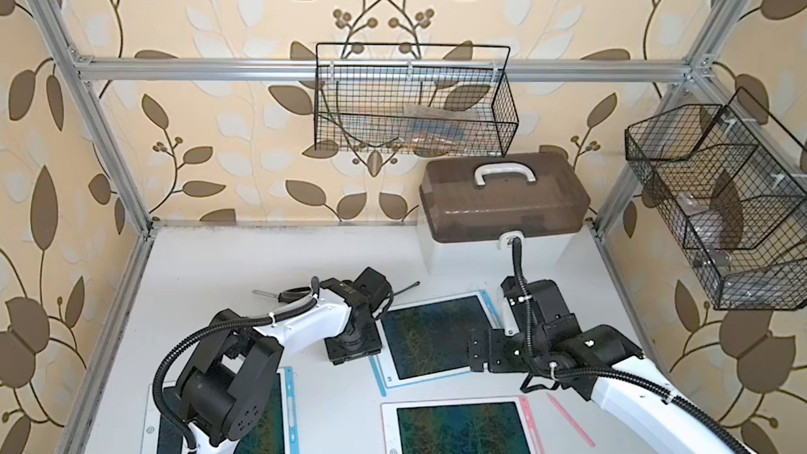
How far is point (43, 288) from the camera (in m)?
0.876
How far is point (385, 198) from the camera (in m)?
1.214
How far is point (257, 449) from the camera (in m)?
0.874
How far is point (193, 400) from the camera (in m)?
0.555
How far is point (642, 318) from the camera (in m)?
1.111
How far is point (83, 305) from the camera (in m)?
1.013
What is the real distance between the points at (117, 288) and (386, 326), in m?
0.662
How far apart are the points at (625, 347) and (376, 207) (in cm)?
76.5
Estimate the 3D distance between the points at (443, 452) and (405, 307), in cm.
32.3
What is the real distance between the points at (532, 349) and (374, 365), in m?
0.420
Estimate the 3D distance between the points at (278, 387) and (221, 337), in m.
0.423
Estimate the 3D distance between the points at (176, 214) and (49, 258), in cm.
40.3
